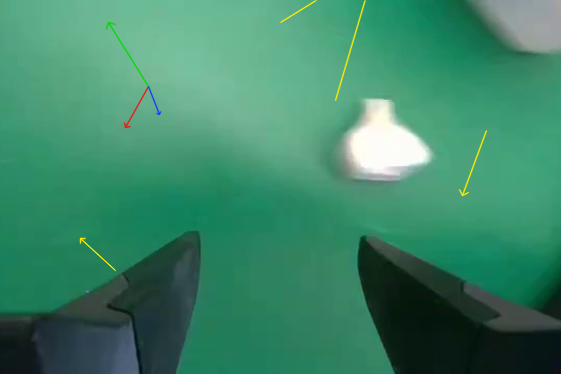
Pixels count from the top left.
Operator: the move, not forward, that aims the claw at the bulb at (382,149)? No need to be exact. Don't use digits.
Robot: Right by five centimetres, up by two centimetres.
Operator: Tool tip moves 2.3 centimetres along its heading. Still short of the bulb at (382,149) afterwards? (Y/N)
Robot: Y.
